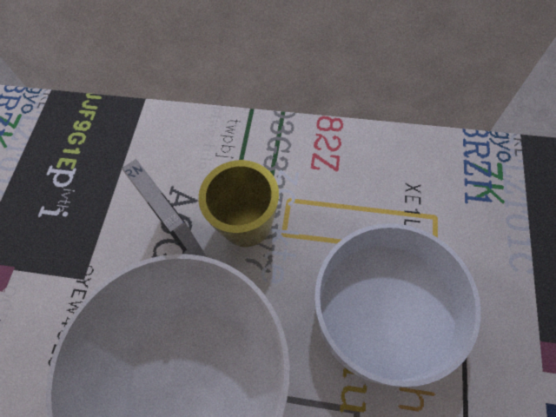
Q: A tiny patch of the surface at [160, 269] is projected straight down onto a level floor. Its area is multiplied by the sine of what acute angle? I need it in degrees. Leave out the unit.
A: 9
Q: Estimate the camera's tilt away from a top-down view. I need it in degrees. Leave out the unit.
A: 25
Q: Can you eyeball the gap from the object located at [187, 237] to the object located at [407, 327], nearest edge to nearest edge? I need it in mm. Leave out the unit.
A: 69
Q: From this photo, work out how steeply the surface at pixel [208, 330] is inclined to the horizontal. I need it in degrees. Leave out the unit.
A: 0
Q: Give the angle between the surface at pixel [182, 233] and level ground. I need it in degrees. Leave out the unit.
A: 90
